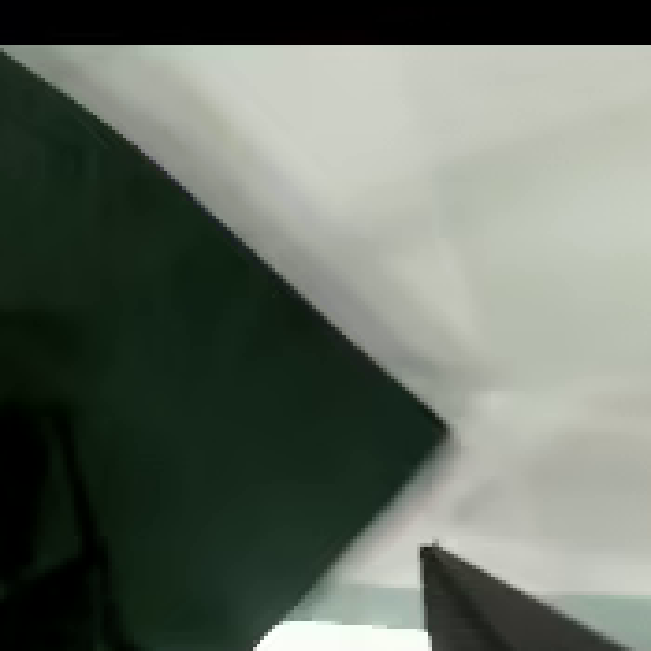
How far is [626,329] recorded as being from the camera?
0.448 ft

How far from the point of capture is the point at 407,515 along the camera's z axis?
0.177 m

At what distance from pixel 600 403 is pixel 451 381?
26mm

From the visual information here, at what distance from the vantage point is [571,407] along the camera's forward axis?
147mm

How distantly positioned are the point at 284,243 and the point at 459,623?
0.271 feet

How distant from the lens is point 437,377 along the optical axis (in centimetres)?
15.8

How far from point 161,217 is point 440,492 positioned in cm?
8.1

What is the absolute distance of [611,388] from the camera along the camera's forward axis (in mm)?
143

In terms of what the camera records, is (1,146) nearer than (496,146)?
No

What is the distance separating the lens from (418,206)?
0.483 ft

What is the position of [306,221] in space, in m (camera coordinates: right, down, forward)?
(-0.004, -0.019, 0.160)

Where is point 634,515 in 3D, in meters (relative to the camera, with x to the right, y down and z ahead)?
(0.053, 0.033, 0.148)

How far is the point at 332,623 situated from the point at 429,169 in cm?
11.2

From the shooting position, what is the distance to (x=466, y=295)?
0.148 metres

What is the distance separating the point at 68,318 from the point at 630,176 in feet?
0.407

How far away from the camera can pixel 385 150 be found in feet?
0.483

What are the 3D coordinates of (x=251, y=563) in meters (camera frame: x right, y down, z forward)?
(-0.018, 0.058, 0.201)

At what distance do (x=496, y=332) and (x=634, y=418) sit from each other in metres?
0.026

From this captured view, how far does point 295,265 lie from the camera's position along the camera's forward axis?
167mm
